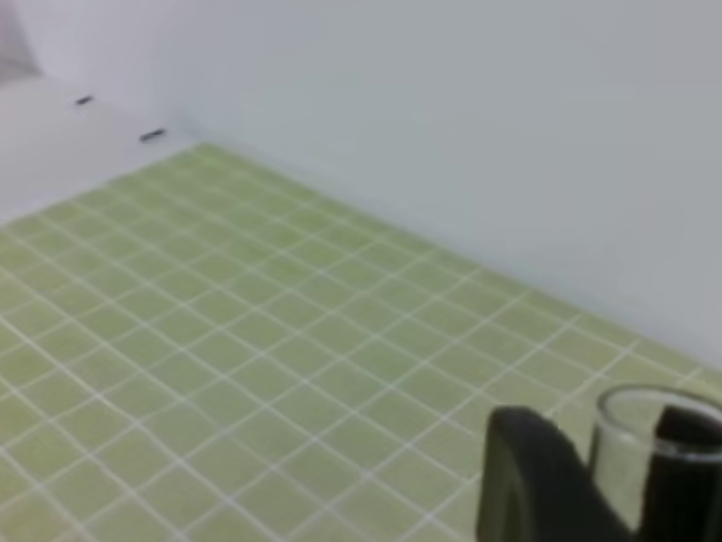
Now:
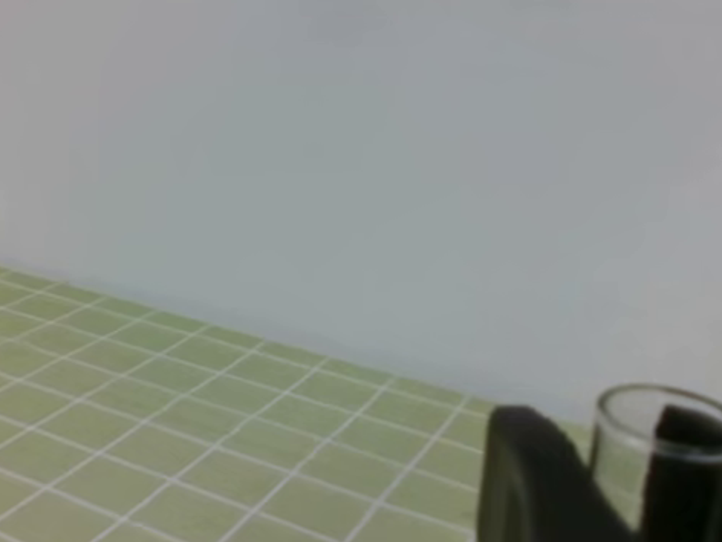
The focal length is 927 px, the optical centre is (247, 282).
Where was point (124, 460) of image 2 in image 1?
[464, 426]
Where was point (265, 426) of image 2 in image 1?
[579, 407]
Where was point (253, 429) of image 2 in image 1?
[569, 409]
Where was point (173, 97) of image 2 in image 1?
[521, 96]
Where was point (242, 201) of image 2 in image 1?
[575, 193]
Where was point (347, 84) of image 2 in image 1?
[693, 114]
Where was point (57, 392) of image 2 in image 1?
[407, 352]
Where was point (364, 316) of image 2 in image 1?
[678, 308]
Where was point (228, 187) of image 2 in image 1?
[563, 179]
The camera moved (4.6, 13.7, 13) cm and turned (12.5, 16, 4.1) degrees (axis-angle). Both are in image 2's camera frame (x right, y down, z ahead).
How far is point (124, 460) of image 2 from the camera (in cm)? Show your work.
Same point in image 1: (464, 426)
Lens distortion: small
With the camera's turn undone = (464, 426) rotated by (-12.5, -16, -4.1) degrees = (223, 630)
Disparity in y = 630 − 460 = 170 px
Pixels from centre = 630 − 282 = 348 px
Depth = (focal length × move down − pixels from centre × move ahead) / disparity = (927 × 13.7 − 348 × 13) / 170 = (12699.9 − 4524) / 170 = 8175.9 / 170 = 48.1 cm
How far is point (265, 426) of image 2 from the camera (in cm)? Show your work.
Same point in image 1: (579, 407)
Lens distortion: small
With the camera's turn undone = (579, 407) rotated by (-12.5, -16, -4.1) degrees = (331, 594)
Disparity in y = 594 − 426 = 168 px
Pixels from centre = 594 − 282 = 312 px
Depth = (focal length × move down − pixels from centre × move ahead) / disparity = (927 × 13.7 − 312 × 13) / 168 = (12699.9 − 4056) / 168 = 8643.9 / 168 = 51.5 cm
